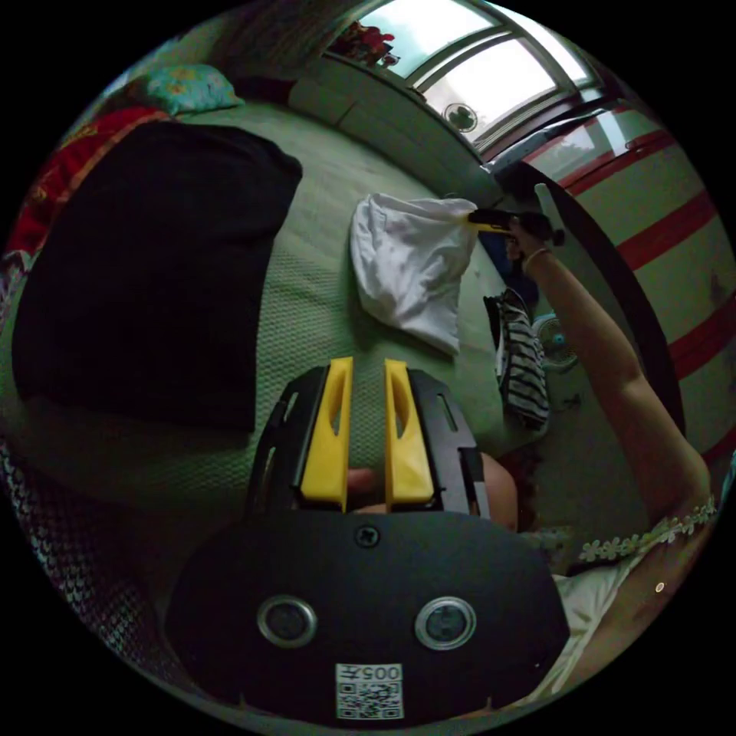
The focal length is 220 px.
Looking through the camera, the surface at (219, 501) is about 18.5cm away.
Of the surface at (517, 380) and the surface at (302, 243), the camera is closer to the surface at (302, 243).
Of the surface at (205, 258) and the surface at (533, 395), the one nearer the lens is the surface at (205, 258).
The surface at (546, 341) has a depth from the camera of 95.8cm.
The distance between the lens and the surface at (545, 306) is 126.6cm.
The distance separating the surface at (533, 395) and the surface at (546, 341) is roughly 64.5cm.
